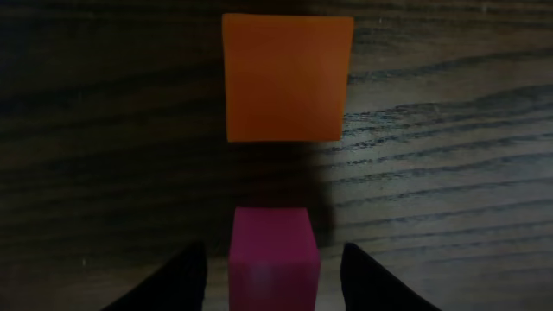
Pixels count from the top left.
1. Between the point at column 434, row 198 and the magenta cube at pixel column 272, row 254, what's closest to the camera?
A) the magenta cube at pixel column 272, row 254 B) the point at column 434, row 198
A
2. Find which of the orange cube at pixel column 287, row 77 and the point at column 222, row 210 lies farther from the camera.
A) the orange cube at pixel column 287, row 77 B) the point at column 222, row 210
B
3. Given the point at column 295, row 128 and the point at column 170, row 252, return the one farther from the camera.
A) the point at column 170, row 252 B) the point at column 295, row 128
A
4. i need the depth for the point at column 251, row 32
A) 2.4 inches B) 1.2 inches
A
